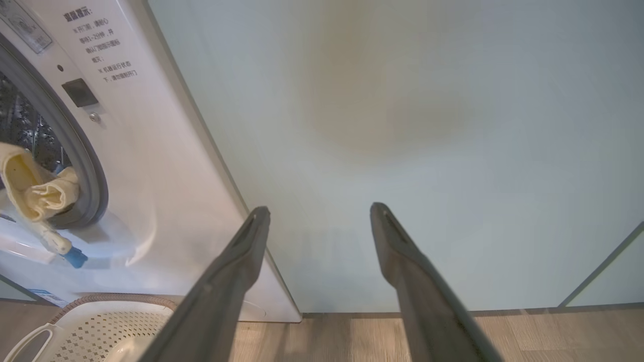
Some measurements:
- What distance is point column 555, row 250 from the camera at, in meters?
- 0.275 meters
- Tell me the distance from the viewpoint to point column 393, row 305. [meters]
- 0.397 meters
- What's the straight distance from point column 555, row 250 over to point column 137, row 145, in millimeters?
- 454 millimeters
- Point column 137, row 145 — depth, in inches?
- 8.3 inches
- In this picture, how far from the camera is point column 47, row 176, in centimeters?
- 26.7 centimeters
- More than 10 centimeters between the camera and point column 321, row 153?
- yep
